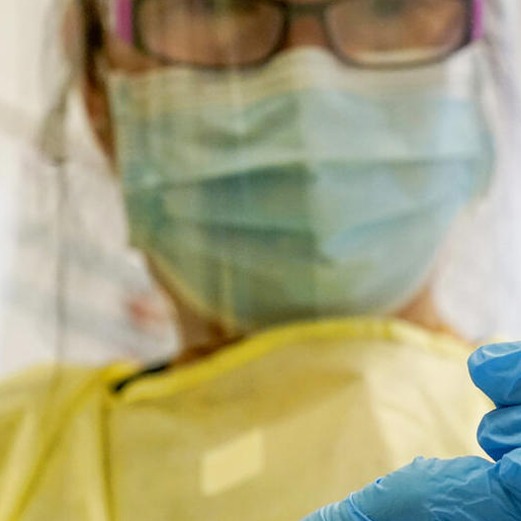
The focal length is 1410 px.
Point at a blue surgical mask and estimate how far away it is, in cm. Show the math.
Pixel: (296, 182)
Edge pixels: (126, 194), (491, 164)
Size in pixels = sqrt((491 - 126)^2 + (194 - 164)^2) = 366 px
Actual size: about 13.2 cm
Distance = focal length * actual size / size in pixels = 1410 * 13.2 / 366 = 50.9 cm
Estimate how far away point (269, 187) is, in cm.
50.7
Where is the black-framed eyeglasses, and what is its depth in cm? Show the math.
Pixel: (272, 20)
Edge pixels: (105, 23), (482, 26)
Size in pixels = sqrt((482 - 105)^2 + (26 - 23)^2) = 377 px
Actual size: about 13.6 cm
Distance = focal length * actual size / size in pixels = 1410 * 13.6 / 377 = 50.9 cm
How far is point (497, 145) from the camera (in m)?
0.532
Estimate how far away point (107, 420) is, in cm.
51.1
